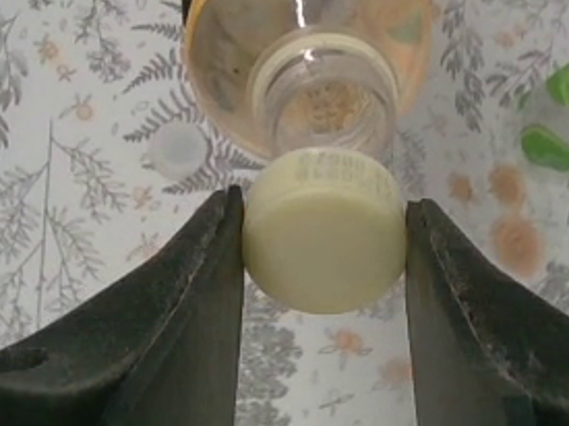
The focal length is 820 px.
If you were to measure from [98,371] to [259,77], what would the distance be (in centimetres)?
10.7

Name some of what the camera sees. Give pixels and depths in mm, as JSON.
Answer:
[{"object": "pale yellow-green round plastic cap", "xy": [321, 232], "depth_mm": 141}]

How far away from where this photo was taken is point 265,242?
143 mm

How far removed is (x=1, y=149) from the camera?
1.459 ft

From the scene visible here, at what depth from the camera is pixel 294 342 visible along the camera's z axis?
471mm

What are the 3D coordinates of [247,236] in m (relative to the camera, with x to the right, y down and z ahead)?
(-0.006, 0.004, 0.144)

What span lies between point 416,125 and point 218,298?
44.9cm

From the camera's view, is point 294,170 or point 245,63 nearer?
point 294,170

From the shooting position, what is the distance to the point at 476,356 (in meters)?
0.081

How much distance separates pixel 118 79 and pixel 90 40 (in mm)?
30

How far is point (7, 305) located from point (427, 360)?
0.344 meters

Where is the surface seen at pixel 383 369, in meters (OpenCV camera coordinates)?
(0.058, 0.090, 0.486)

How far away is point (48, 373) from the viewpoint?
74 millimetres

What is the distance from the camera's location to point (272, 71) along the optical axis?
17.0cm

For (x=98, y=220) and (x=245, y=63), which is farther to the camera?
(x=98, y=220)

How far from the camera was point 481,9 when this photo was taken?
59.8 centimetres

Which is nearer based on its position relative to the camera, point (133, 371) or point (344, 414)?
point (133, 371)

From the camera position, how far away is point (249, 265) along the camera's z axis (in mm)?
147
